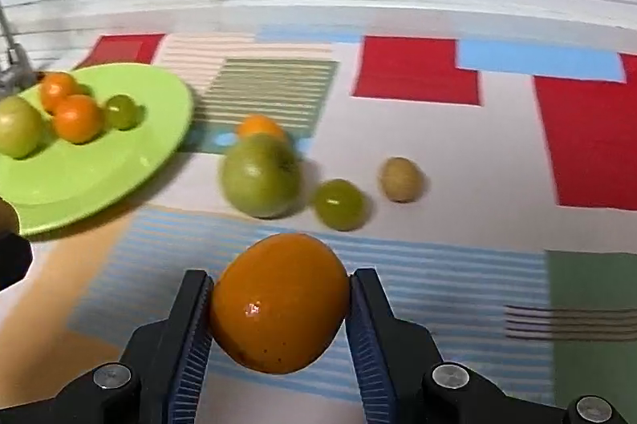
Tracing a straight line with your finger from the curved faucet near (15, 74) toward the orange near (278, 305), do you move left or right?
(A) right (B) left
(A) right

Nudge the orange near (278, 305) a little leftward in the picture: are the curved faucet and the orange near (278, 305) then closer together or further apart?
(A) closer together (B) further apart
(A) closer together

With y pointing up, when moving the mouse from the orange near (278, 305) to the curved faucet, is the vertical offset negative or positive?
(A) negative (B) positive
(B) positive

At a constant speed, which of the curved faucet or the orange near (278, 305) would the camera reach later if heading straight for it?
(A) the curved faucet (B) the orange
(A) the curved faucet

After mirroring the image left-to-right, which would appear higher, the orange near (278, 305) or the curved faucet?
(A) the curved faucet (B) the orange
(A) the curved faucet

